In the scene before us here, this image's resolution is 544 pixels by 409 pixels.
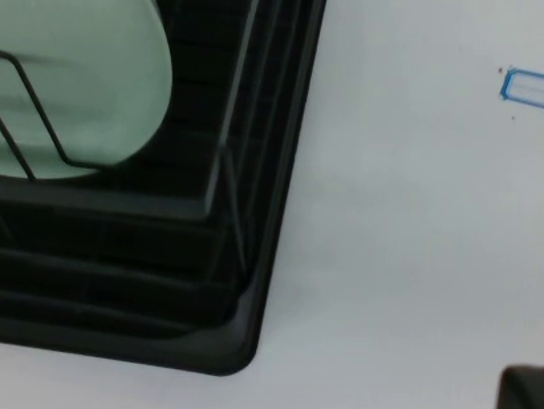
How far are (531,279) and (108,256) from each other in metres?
0.20

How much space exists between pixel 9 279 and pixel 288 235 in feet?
0.45

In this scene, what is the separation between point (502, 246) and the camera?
0.40 m

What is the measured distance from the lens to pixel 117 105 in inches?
14.43

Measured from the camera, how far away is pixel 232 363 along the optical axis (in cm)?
36.2

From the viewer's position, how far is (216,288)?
1.136ft

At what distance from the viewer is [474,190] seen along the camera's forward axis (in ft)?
1.37

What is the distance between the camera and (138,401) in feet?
1.18

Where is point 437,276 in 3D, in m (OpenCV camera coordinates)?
(0.080, 0.035, 0.391)

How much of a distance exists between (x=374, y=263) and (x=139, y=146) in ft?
0.42

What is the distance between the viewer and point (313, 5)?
470 millimetres

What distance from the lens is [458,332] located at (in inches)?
14.79

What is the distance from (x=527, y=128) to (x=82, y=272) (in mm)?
249

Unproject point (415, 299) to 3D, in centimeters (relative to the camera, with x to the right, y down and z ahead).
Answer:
(6.8, 4.5, 38.5)

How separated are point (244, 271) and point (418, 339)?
8.8 centimetres

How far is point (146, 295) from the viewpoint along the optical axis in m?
0.35

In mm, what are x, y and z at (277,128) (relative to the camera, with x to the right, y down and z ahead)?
(3, -39, 408)

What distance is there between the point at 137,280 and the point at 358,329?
0.351 ft
